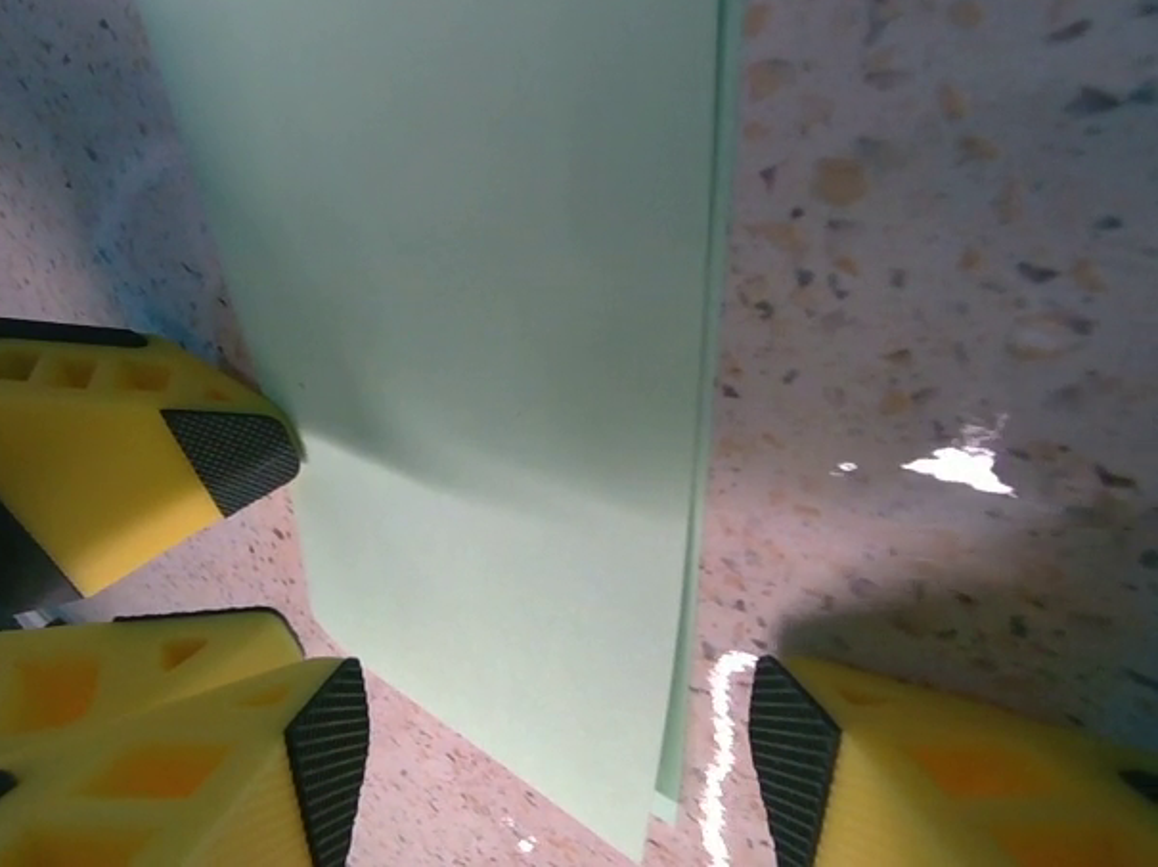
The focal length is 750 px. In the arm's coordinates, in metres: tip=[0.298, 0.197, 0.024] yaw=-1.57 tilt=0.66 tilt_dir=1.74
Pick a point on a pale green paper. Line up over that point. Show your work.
Pale green paper: pixel (450, 148)
Spot straight below the gripper: (638, 605)
Offset right in the image ≈ -0.028 m
Offset up in the image ≈ 0.059 m
Image right, in the arm's axes = (cos(yaw), sin(yaw)) = (cos(-1.57), sin(-1.57)) = (0.001, -1.000)
Image up, in the arm's axes = (-sin(yaw), cos(yaw)) = (1.000, 0.001)
Move = offset right × image right + offset up × image up = -0.028 × (0.001, -1.000) + 0.059 × (1.000, 0.001) = (0.059, 0.028) m
Goal = tip + move = (0.298, 0.197) + (0.059, 0.028) = (0.357, 0.225) m
Distance to move = √(0.059² + 0.028²) = 0.065 m
Lined up to begin with (within 0.02 m)? 0.065 ≥ 0.02, so no
